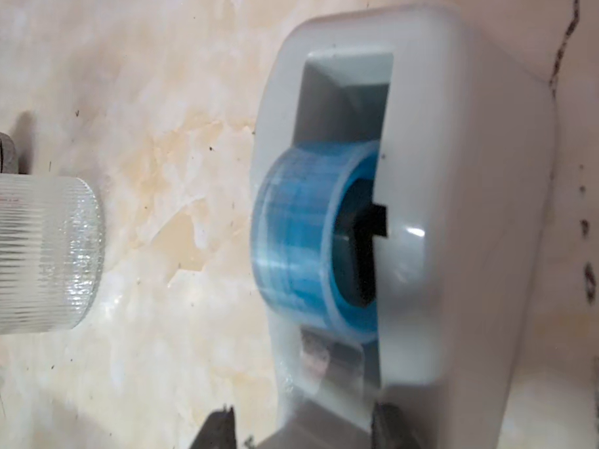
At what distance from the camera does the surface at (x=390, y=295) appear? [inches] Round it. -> 3
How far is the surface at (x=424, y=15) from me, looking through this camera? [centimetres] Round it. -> 8
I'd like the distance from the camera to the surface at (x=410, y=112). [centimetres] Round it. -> 8
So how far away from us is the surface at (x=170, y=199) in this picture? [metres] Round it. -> 0.21
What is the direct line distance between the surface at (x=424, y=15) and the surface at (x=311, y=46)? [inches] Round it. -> 1
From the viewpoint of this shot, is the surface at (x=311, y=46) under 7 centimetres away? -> No.
